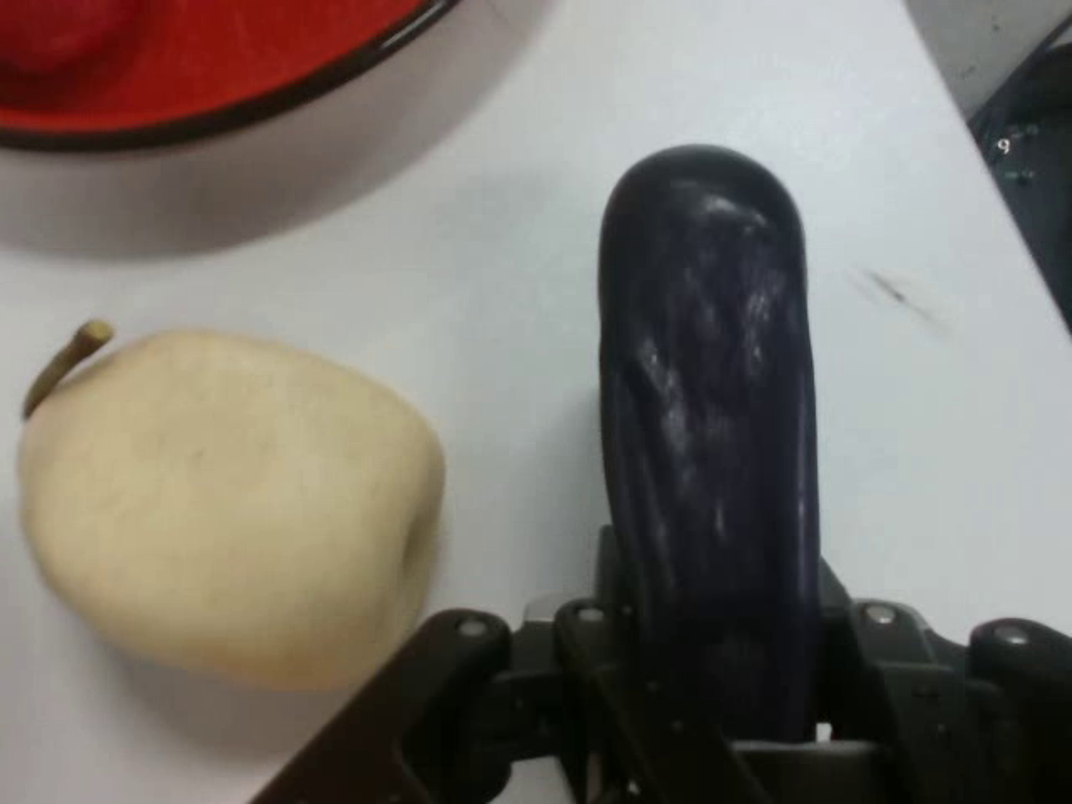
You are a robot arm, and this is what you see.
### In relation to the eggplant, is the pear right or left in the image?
left

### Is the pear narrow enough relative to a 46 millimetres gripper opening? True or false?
false

